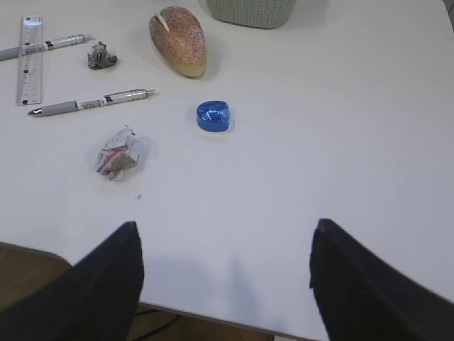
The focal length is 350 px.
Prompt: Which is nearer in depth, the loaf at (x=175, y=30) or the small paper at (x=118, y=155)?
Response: Should be the small paper.

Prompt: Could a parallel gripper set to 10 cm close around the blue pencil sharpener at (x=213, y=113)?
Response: Yes

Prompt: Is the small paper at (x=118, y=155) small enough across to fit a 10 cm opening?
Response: Yes

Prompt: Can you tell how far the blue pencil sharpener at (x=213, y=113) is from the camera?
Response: Close to 40 cm.

